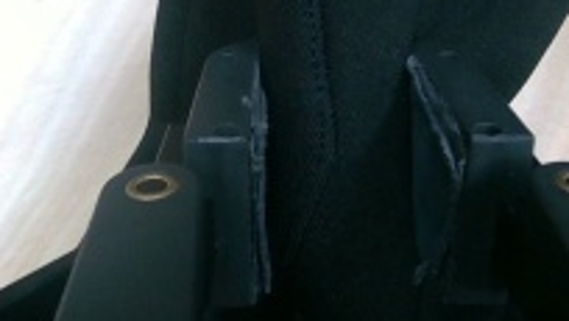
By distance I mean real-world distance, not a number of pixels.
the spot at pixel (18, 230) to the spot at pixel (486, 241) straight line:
18.7 centimetres
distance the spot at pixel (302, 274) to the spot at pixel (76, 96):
16.7 centimetres
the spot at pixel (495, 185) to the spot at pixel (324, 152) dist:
2.3 centimetres
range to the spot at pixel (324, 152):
8.5 centimetres
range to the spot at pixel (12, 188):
22.2 centimetres
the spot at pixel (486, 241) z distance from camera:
7.8 centimetres
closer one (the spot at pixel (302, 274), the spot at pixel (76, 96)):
the spot at pixel (302, 274)
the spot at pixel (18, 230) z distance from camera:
22.0 centimetres
